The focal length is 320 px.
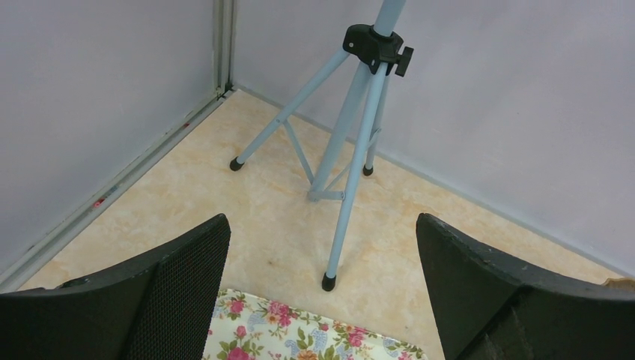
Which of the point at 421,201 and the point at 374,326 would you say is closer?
the point at 374,326

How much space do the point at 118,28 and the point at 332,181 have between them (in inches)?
15.03

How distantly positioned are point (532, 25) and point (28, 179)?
0.70 metres

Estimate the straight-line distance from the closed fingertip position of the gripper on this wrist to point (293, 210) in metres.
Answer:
0.39

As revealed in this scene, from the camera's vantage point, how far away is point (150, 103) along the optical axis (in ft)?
1.74

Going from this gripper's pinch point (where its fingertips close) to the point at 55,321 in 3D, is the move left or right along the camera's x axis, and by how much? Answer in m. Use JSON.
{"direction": "left", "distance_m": 0.044}

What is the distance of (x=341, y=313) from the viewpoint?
44.9 cm

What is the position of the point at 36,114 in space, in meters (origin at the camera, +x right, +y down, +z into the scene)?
(-0.322, -0.074, 0.360)

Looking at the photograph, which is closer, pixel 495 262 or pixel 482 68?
pixel 495 262

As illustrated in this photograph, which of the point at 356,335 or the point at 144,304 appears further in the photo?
the point at 356,335

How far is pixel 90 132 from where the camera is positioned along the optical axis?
44.2cm

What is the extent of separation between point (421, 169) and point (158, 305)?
0.65 metres

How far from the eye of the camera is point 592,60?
46.1 cm

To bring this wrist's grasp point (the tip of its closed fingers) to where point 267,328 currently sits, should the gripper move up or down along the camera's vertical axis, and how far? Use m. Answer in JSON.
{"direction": "down", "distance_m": 0.169}

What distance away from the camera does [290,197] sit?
547 mm

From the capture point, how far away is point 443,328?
0.12 m

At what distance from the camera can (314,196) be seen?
0.53 m

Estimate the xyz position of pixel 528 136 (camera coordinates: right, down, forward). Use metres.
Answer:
(0.362, -0.076, 0.565)

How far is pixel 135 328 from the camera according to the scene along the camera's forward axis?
0.245 ft

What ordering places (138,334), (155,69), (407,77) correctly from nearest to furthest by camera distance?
(138,334), (155,69), (407,77)

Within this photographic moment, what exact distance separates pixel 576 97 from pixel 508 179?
0.19 meters

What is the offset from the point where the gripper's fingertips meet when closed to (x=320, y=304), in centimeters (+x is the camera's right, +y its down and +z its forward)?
(-0.3, 15.3, 30.0)

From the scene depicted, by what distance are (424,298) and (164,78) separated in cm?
55.0

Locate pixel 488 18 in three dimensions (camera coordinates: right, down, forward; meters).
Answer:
(0.245, -0.238, 0.473)

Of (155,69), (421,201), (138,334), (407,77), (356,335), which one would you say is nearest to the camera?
(138,334)

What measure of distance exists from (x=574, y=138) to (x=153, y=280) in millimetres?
659

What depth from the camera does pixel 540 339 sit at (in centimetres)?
6.5
